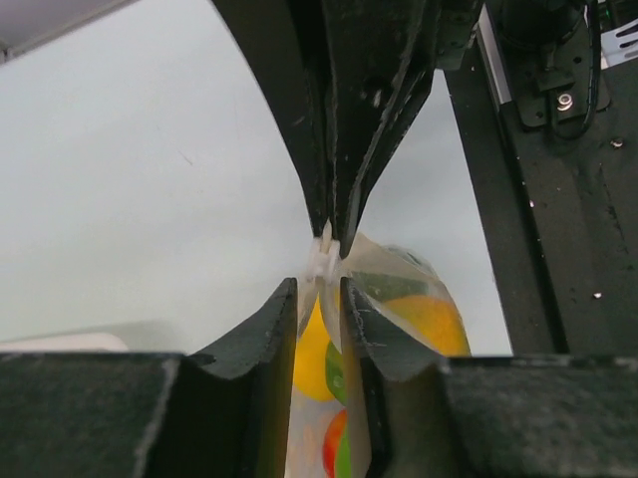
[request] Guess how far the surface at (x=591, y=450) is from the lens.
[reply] 3.0 centimeters.
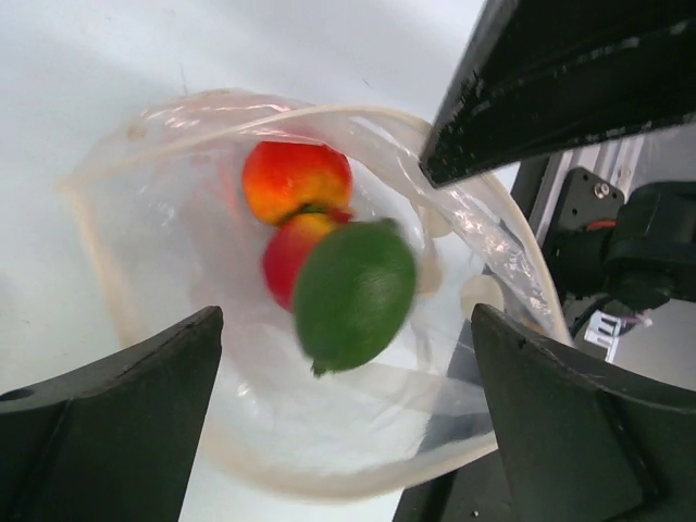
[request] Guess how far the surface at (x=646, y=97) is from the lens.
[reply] 11.0 centimeters.
